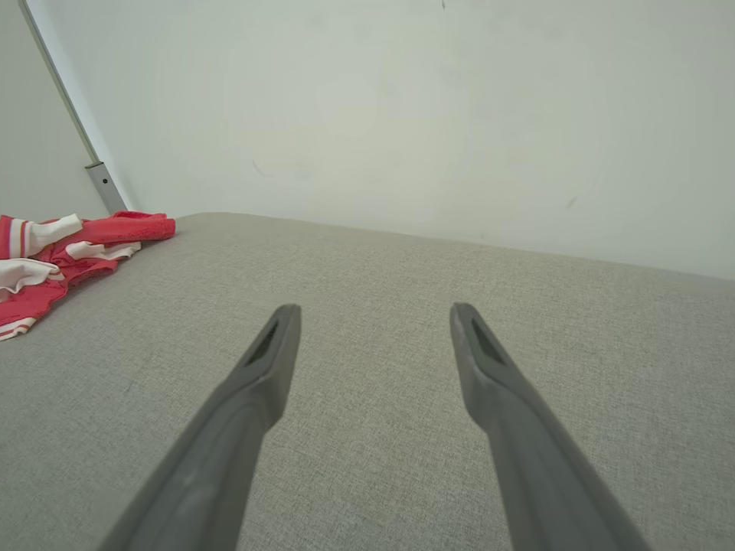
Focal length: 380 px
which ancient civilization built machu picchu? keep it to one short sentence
the inca built machu picchu.
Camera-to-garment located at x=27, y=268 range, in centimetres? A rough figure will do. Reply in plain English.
Its depth is about 39 cm.
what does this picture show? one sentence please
a gripper's two grey fingers reach over a plain grey fabric-like surface, with a crumpled red and white cloth on the left and a pale wall behind.
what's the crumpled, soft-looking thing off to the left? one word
cloth
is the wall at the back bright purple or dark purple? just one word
white
